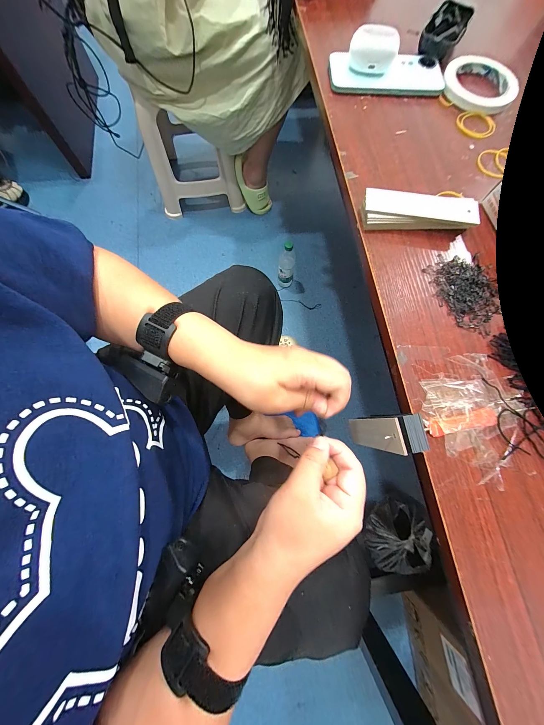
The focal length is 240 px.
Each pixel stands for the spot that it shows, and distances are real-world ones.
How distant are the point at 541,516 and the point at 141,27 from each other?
116.9cm

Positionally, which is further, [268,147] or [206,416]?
[268,147]

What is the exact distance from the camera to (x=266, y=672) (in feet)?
2.677

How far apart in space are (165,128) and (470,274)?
154.7cm

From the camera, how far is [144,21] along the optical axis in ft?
1.863

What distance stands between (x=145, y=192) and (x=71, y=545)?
4.988 feet

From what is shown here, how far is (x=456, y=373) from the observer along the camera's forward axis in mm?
236

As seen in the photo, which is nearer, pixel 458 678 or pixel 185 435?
pixel 185 435

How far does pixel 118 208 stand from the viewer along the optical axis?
4.363 ft

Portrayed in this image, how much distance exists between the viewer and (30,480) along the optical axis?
0.440ft

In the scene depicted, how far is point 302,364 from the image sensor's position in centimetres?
20.3

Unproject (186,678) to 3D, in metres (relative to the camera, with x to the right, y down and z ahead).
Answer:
(-0.060, 0.221, 0.167)

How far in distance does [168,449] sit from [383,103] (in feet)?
1.815

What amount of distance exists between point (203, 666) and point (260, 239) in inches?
50.39

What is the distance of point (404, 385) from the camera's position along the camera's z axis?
23.2 centimetres

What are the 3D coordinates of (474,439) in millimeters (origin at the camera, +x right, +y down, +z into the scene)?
(185, 71, 217)

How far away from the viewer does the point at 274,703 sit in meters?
0.782

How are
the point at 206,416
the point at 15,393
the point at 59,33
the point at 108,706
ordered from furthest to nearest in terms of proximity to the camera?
the point at 59,33 → the point at 206,416 → the point at 108,706 → the point at 15,393

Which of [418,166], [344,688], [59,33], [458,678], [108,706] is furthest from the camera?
[344,688]

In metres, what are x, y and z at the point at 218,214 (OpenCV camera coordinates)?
(-0.265, -0.734, 1.182)

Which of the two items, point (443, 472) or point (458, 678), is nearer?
point (443, 472)

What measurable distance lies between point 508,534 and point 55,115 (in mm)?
1839

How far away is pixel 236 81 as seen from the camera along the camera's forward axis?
69.0cm
